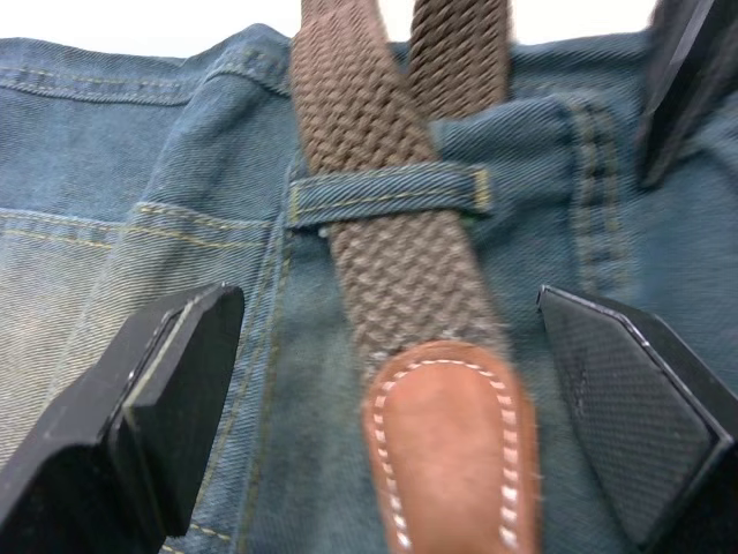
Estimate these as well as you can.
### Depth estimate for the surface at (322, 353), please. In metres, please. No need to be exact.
0.11 m

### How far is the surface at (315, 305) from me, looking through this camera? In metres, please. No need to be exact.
0.12 m

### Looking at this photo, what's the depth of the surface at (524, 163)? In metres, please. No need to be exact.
0.12 m

